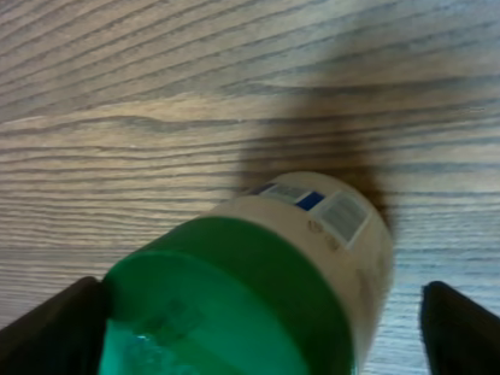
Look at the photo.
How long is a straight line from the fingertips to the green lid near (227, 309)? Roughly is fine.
Around 0.02 m to the green lid near (227, 309).
